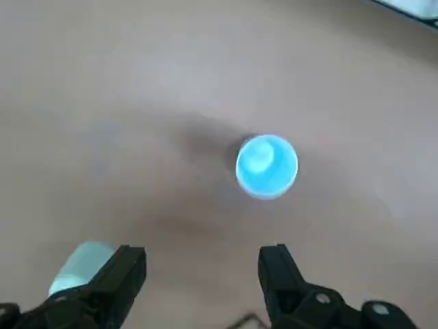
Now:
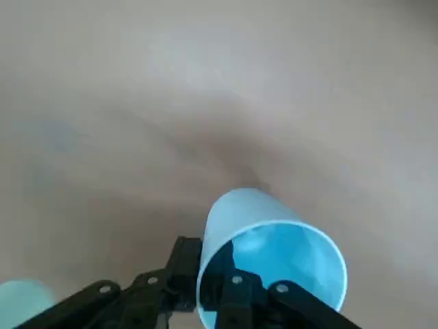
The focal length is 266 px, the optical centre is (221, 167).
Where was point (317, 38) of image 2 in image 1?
[270, 47]
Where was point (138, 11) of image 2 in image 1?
[153, 46]
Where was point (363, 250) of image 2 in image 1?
[325, 185]
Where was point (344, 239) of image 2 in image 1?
[311, 179]
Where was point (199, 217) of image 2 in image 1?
[210, 177]
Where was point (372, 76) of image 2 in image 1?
[310, 66]
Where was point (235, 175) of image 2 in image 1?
[231, 144]
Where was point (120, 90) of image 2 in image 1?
[147, 98]
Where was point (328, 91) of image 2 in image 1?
[283, 80]
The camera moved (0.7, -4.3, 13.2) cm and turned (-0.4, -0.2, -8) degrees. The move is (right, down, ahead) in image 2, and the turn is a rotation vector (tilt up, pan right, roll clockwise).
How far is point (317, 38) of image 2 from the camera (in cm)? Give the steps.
In image 1: (270, 47)
Lens distortion: small
Corrected for the turn = (270, 47) rotated by (0.4, 0.2, 8) degrees = (288, 53)
Parallax in x = 288 − 317 = -29 px
Pixels from centre = 288 − 221 = 67 px
Depth = (focal length × move right − pixels from centre × move ahead) ÷ parallax = (266 × 0.7 − 67 × 13.2) ÷ (-29) = (186.2 − 884.4) ÷ (-29) = -698.2 ÷ (-29) = 24.1 cm
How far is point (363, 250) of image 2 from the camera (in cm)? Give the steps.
In image 1: (325, 185)
Lens distortion: small
Corrected for the turn = (325, 185) rotated by (0.4, 0.2, 8) degrees = (323, 198)
Parallax in y = 198 − 250 = -52 px
Pixels from centre = 198 − 167 = 31 px
Depth = (focal length × move down − pixels from centre × move ahead) ÷ parallax = (266 × (-4.3) − 31 × 13.2) ÷ (-52) = (-1143.8 − 409.2) ÷ (-52) = -1553 ÷ (-52) = 29.9 cm
